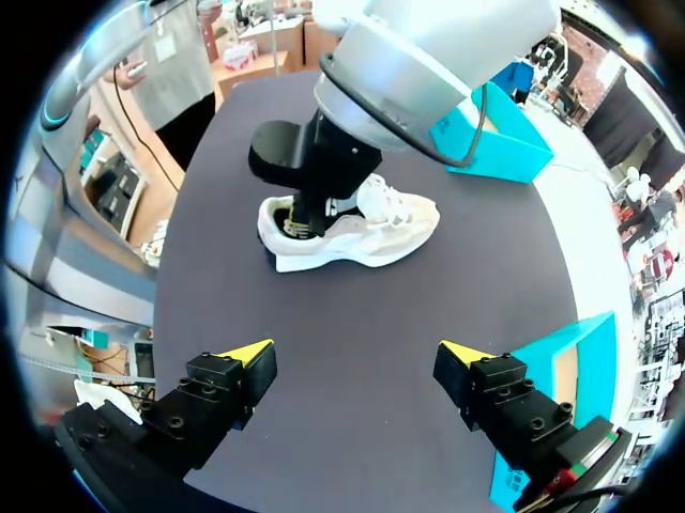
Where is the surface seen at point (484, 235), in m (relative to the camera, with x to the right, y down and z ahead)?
(0.261, -0.056, 0.411)

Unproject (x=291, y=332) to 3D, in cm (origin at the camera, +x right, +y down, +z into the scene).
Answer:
(-10.1, 10.8, 32.5)

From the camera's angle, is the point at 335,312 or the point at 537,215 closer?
the point at 335,312

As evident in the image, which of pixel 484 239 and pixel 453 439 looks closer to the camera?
pixel 453 439

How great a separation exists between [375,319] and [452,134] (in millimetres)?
419

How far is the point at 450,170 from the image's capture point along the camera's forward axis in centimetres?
45.8

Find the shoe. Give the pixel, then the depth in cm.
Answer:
(385, 230), 31.6 cm

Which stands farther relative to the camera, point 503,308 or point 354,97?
point 503,308

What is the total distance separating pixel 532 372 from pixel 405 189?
0.464 metres

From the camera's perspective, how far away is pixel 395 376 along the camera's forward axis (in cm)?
31.2

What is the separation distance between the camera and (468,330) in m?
0.343

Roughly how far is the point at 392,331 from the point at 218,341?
0.938 feet

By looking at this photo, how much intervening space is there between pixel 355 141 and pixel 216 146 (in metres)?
0.521

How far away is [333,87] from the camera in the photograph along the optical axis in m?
0.116

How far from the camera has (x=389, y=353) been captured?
0.324 meters

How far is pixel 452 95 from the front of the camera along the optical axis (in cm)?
10.4

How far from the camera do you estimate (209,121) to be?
735mm

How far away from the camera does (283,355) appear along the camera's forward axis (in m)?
0.311
